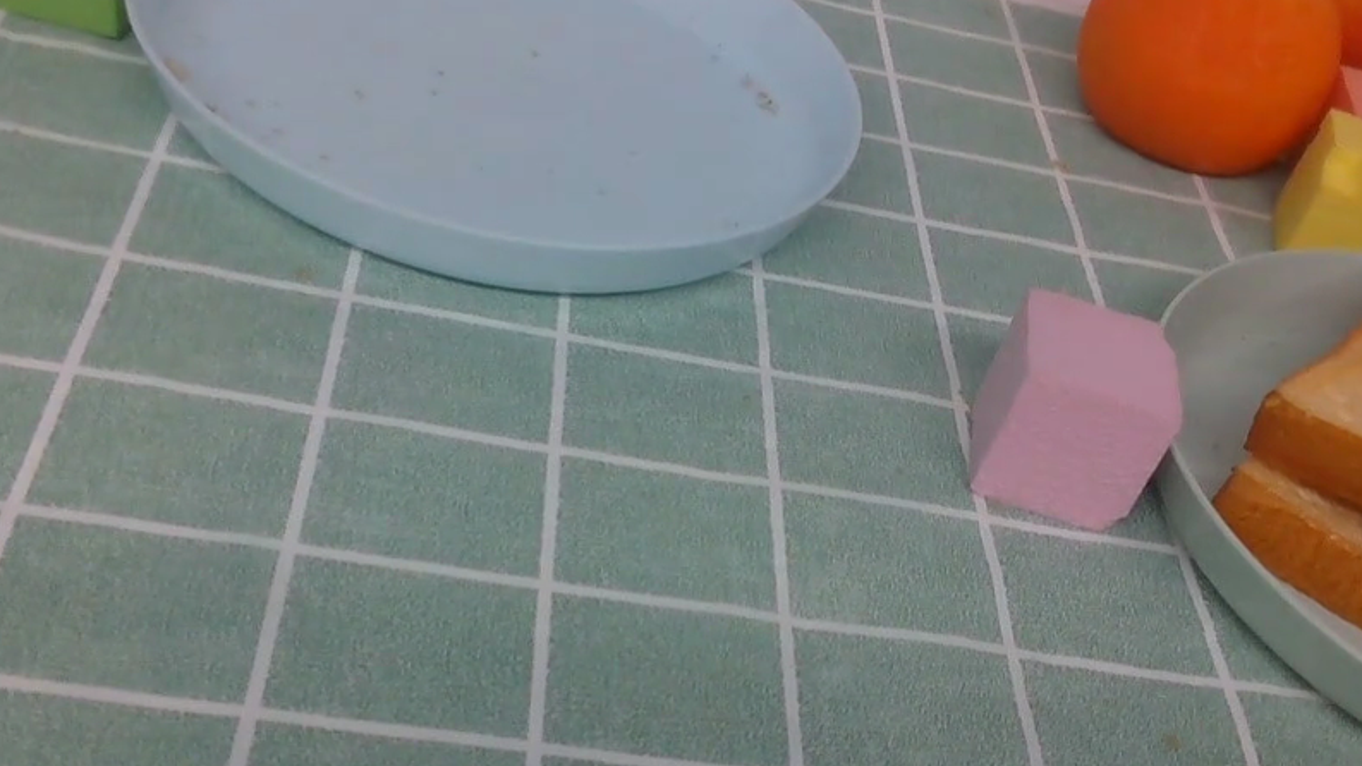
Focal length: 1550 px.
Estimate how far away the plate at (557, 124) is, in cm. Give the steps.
Actual span ≈ 18.7 cm
Edge pixels: (182, 126), (859, 126)
Apparent span = 859 - 182 = 677 px
Distance from the camera = focal length × actual span / apparent span = 1550 × 18.7 / 677 = 42.8 cm
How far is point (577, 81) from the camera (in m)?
0.448
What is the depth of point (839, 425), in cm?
37.7
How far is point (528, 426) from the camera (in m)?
0.347
